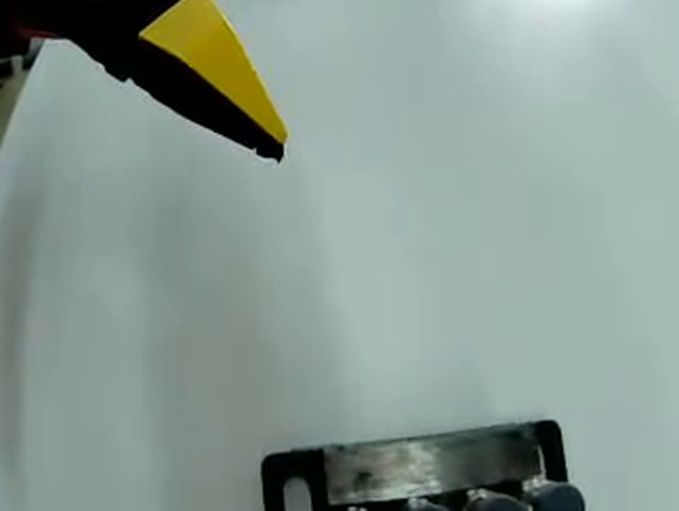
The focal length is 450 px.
**Question:** closer one? the point at (270, 453) / the point at (183, 200)
Format: JSON
**Answer:** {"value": "point at (270, 453)"}

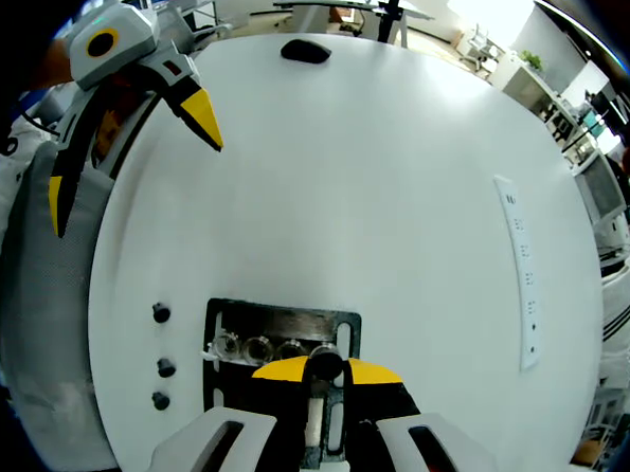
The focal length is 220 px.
**Question:** closer one? the point at (201, 366) / the stopper at (325, 364)
Format: JSON
**Answer:** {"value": "stopper at (325, 364)"}

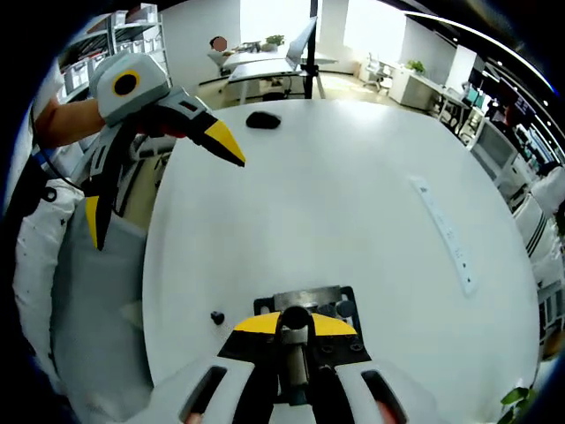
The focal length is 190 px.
**Question:** closer one? the point at (412, 87) / the point at (207, 256)
Format: JSON
**Answer:** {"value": "point at (207, 256)"}

